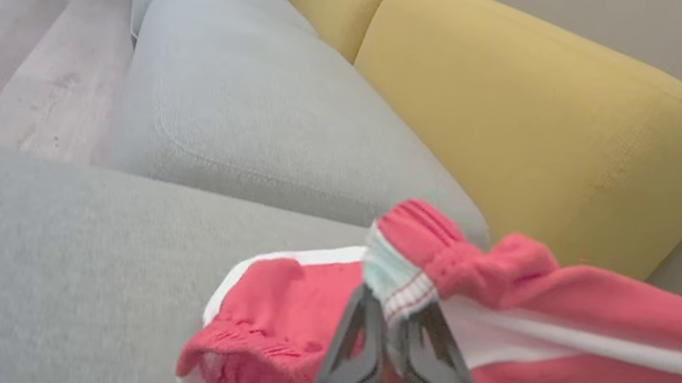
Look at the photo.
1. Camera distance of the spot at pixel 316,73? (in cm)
105.7 centimetres
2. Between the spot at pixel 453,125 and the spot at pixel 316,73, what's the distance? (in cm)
31.5 centimetres
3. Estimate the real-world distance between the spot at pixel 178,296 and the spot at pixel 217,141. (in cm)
35.6 centimetres
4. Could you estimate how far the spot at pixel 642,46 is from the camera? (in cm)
106.6 centimetres
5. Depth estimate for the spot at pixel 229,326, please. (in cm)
22.3 centimetres
